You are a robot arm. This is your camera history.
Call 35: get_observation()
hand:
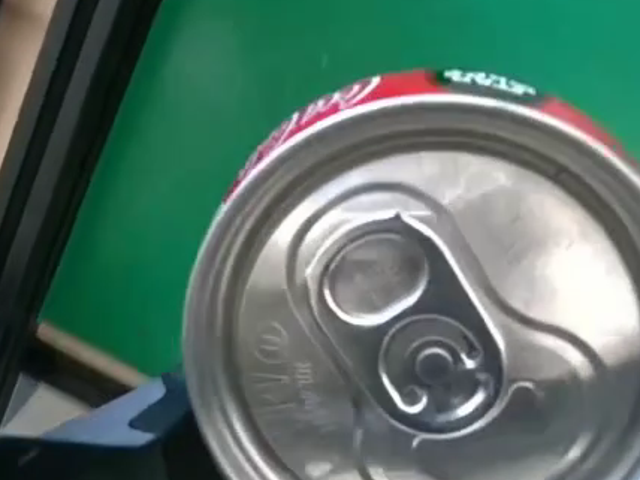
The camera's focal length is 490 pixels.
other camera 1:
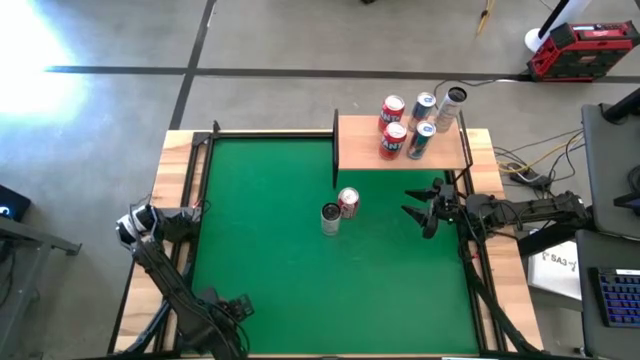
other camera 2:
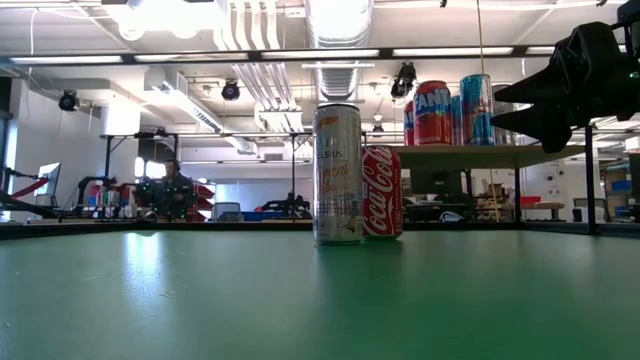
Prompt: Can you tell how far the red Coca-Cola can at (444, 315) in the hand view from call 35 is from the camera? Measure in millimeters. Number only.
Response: 60

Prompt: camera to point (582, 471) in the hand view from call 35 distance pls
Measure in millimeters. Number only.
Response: 56

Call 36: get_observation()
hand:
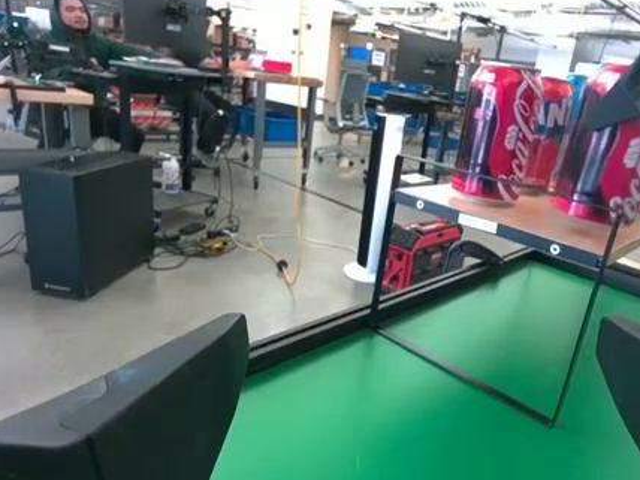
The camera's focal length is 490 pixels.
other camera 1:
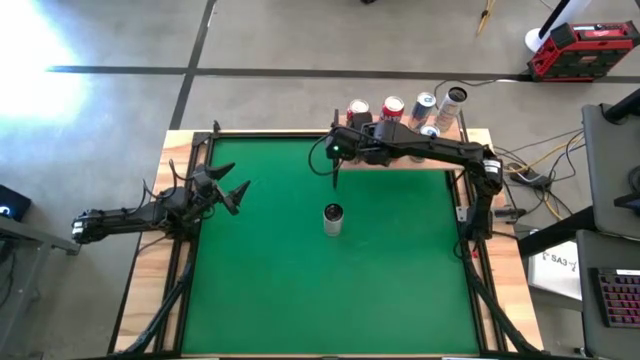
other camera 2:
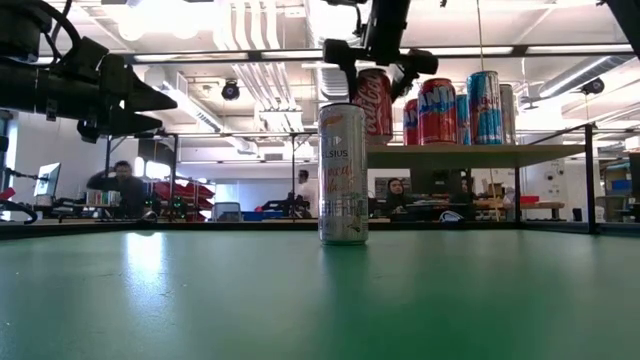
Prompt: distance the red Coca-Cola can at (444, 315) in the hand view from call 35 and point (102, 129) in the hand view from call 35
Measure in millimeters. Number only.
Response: 145

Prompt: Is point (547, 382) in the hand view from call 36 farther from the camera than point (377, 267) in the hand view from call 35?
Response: Yes

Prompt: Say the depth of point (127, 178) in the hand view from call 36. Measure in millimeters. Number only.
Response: 2242

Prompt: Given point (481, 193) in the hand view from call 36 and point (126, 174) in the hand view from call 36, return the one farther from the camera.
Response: point (126, 174) in the hand view from call 36

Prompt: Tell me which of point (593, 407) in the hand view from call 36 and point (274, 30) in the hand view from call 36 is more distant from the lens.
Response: point (274, 30) in the hand view from call 36

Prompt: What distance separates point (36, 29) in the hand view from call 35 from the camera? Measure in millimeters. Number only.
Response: 172

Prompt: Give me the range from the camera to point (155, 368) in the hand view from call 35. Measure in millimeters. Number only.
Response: 199

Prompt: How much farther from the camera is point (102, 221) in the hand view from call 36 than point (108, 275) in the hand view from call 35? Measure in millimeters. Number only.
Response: 1921

